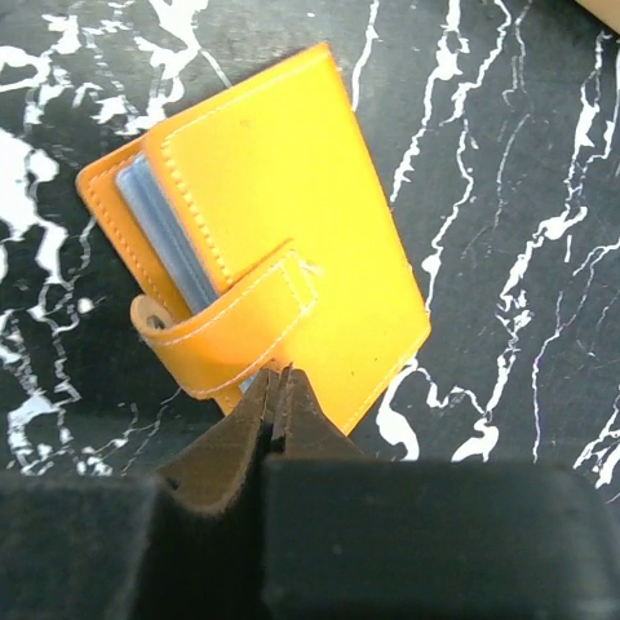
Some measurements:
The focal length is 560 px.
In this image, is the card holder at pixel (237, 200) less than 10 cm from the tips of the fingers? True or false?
True
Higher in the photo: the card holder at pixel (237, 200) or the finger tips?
The card holder at pixel (237, 200)
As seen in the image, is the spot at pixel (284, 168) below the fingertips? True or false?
False
